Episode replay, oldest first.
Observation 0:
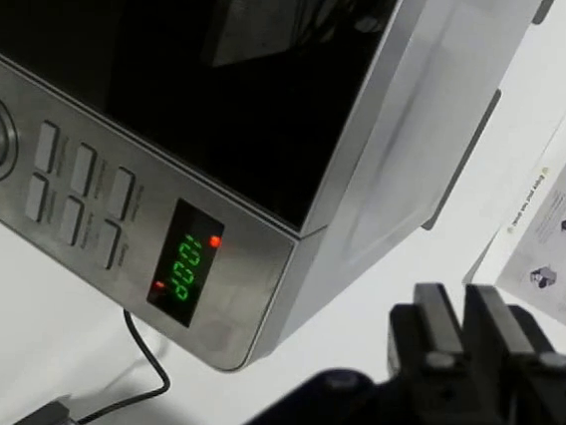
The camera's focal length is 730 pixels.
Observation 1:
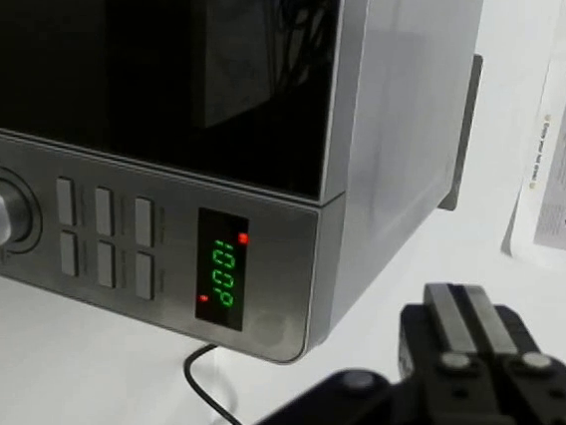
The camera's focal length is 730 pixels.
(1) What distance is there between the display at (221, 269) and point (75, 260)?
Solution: 84 millimeters
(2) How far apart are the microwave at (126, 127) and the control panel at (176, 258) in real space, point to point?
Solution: 61 millimeters
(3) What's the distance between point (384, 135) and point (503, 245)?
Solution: 373 millimeters
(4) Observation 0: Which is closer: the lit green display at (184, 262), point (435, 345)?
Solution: Point (435, 345)
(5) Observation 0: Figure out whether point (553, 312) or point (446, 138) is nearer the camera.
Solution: Point (446, 138)
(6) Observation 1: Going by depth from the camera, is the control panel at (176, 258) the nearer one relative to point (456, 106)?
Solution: Yes
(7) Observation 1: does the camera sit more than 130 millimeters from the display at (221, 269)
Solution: Yes
